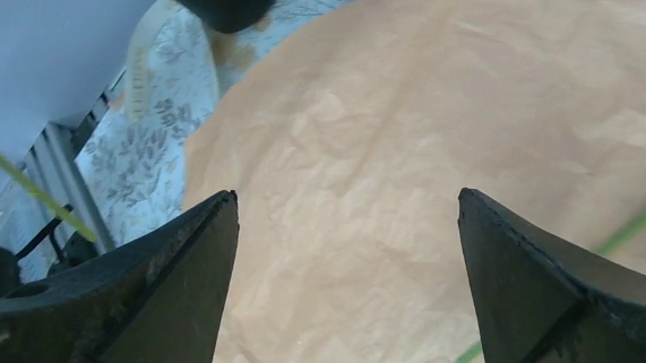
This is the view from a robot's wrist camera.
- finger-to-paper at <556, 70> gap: 21 cm
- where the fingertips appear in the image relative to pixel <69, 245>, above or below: above
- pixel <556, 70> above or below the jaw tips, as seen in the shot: above
